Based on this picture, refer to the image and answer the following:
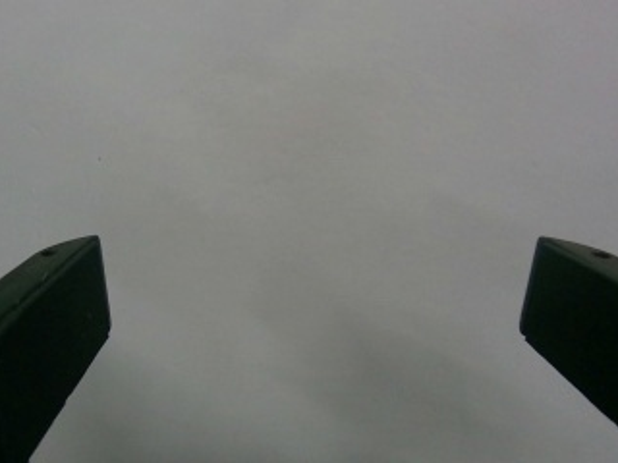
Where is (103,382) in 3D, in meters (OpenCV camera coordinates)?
(-0.070, 0.052, 0.136)

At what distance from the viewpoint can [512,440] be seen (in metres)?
0.136

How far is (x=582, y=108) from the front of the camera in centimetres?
18.3

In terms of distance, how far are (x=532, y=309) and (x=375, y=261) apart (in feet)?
0.221

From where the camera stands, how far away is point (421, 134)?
17.6 centimetres

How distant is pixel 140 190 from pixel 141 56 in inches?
2.72

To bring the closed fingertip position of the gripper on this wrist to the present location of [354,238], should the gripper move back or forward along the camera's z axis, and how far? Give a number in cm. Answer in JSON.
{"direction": "forward", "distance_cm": 4.6}

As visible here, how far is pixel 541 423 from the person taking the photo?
0.454 feet

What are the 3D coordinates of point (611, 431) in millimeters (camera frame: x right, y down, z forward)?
(94, 63, 139)

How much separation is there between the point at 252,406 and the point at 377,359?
4.4 cm

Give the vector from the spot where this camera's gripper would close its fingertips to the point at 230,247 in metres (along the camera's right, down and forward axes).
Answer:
(-0.028, -0.002, 0.042)

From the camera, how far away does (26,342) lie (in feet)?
0.199

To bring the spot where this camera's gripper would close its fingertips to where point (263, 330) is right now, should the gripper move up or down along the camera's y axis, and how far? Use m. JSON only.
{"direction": "down", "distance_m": 0.026}

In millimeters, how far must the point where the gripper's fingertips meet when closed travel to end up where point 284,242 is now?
45

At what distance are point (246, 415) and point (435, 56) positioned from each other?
0.548 ft

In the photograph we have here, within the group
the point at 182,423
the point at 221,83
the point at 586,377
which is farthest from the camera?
the point at 221,83

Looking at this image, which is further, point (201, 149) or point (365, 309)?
point (201, 149)

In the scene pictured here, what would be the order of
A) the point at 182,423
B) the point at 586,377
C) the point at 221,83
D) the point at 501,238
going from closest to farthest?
the point at 586,377 → the point at 182,423 → the point at 501,238 → the point at 221,83

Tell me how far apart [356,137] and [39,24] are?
16.4 cm

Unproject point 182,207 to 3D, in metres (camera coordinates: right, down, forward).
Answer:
(-0.050, -0.009, 0.160)

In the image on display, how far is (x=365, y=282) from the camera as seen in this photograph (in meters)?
0.152

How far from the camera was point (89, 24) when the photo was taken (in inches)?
7.61

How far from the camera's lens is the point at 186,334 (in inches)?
5.64

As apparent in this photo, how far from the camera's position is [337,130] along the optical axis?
6.90 inches

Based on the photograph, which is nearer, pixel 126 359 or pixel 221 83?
pixel 126 359

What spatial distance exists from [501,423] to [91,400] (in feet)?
0.439
